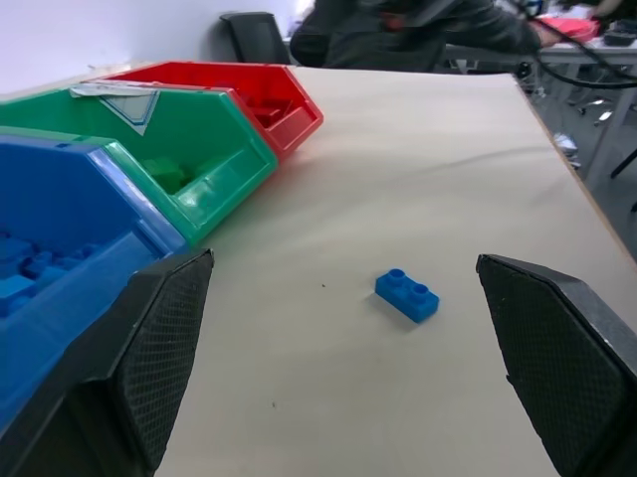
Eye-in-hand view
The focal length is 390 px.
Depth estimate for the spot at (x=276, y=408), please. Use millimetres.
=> About 149 mm.
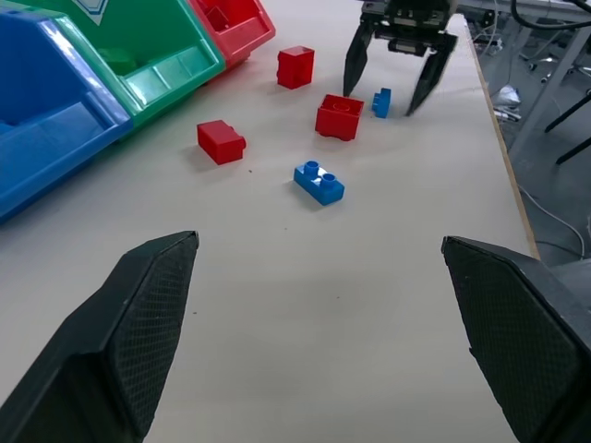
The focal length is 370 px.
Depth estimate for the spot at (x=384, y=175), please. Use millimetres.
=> About 240 mm.
